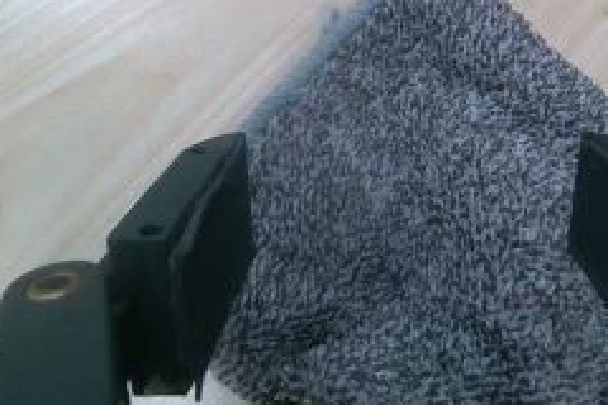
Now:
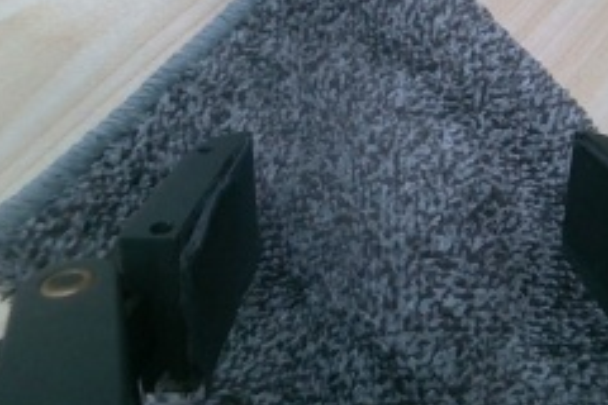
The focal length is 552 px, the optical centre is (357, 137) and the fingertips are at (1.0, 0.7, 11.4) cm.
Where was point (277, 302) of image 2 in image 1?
[378, 296]
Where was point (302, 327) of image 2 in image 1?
[404, 317]
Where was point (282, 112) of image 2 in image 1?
[372, 130]
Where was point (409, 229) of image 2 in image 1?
[497, 224]
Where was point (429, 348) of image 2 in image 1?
[528, 322]
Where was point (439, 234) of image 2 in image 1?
[525, 226]
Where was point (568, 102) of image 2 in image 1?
out of view
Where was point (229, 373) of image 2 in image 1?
[349, 356]
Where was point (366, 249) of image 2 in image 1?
[459, 244]
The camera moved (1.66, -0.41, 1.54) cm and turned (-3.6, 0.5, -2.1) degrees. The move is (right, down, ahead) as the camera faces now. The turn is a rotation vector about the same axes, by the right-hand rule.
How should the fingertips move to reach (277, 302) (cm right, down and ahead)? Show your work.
Same point in image 1: (378, 296)
Lens distortion: small
Without the rotation = (378, 296) rotated by (3.6, -0.5, 2.1) degrees = (368, 260)
Parallax in x = 368 - 277 = 91 px
Pixels from centre = 368 - 357 = 11 px
Depth = (focal length × move right - pixels from centre × move ahead) / parallax = (552 × 1.66 - 11 × 1.54) / 91 = (916.32 - 16.94) / 91 = 899.38 / 91 = 9.9 cm
Right of the camera = (x - centre x) × depth / focal length = (277 - 357) × 9.9 / 552 = -1.4 cm
Down from the camera = (y - centre y) × depth / focal length = (302 - 137) × 9.9 / 552 = 3.0 cm
From the fingertips = (right, down, depth) - fingertips = (-1.4, 3.0, 9.9) - (1.0, 0.7, 11.4) = (-2.4, 2.3, -1.5) cm
Would the fingertips close on that exact spot? maybe
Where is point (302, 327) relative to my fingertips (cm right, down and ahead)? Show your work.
Same point in image 1: (404, 317)
Lens distortion: small
Without the rotation = (404, 317) rotated by (3.6, -0.5, 2.1) degrees = (392, 281)
Parallax in x = 392 - 302 = 90 px
Pixels from centre = 392 - 357 = 35 px
Depth = (focal length × move right - pixels from centre × move ahead) / parallax = (552 × 1.66 - 35 × 1.54) / 90 = (916.32 - 53.9) / 90 = 862.42 / 90 = 9.6 cm
Right of the camera = (x - centre x) × depth / focal length = (302 - 357) × 9.6 / 552 = -1.0 cm
Down from the camera = (y - centre y) × depth / focal length = (327 - 137) × 9.6 / 552 = 3.3 cm
From the fingertips = (right, down, depth) - fingertips = (-1.0, 3.3, 9.6) - (1.0, 0.7, 11.4) = (-2.0, 2.6, -1.8) cm
Would the fingertips close on that exact spot? no
